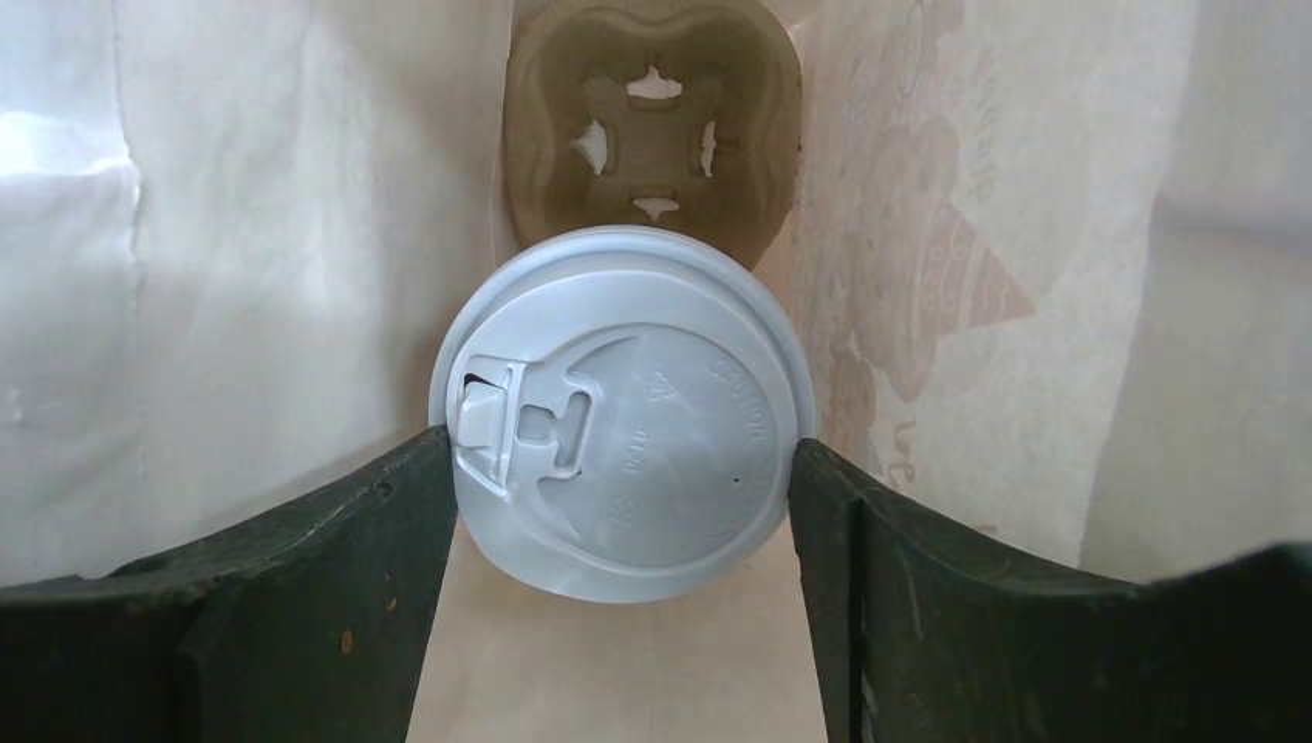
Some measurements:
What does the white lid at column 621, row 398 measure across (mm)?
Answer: The white lid at column 621, row 398: about 78 millimetres.
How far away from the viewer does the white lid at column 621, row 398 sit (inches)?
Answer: About 5.5 inches.
